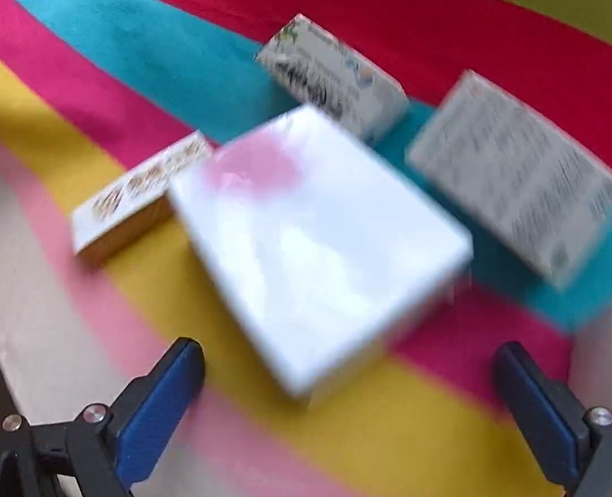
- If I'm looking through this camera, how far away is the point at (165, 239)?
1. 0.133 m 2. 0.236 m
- 1. 0.133 m
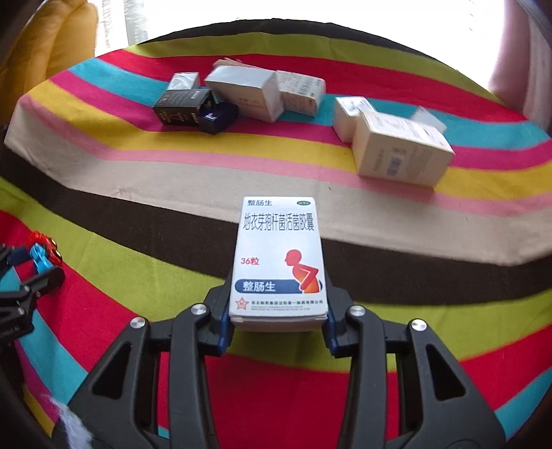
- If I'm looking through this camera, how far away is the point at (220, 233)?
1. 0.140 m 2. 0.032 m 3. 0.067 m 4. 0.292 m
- 1. 0.140 m
